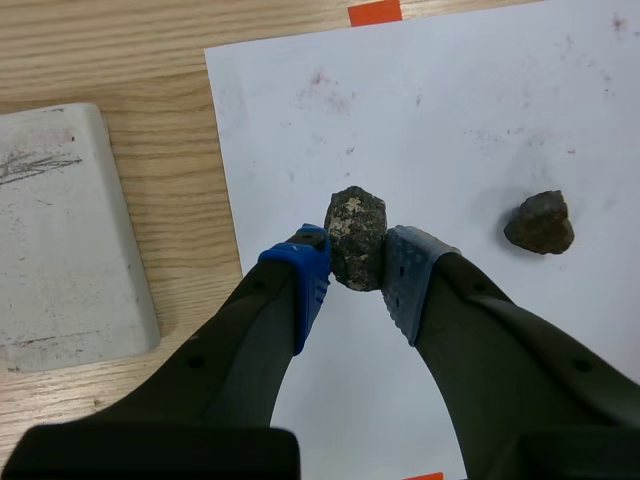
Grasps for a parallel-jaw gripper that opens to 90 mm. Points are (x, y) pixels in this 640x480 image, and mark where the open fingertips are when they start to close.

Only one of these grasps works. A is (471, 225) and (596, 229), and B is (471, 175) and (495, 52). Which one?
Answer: A

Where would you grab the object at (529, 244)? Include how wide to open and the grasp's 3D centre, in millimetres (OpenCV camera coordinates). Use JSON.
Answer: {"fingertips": [[518, 275], [551, 164]], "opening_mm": 47, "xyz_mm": [87, -11, 162]}

